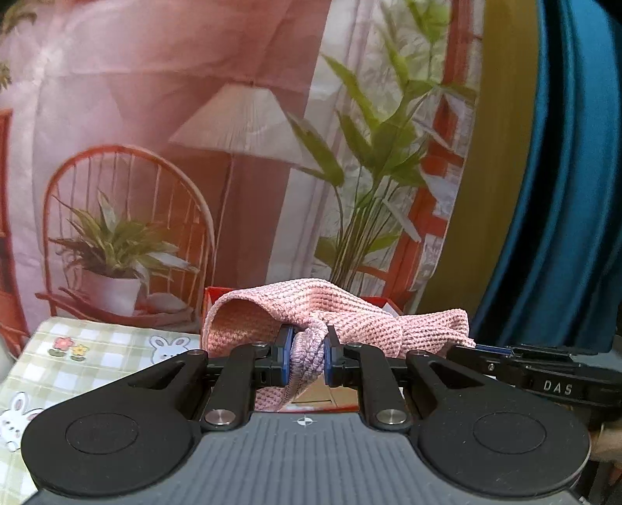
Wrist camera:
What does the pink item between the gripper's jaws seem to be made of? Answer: Knitted or woven fabric
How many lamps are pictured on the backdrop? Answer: One lamp
what is distance of the spot at (x=388, y=441) to the camera Answer: 51mm
Can you measure the spot at (x=226, y=137) to the pink knitted cloth at (x=350, y=311)? Answer: 400mm
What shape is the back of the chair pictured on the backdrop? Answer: It is a rounded arch with thin upright spindles.
How far is the spot at (x=388, y=441) from the spot at (x=158, y=260)? Answer: 537mm
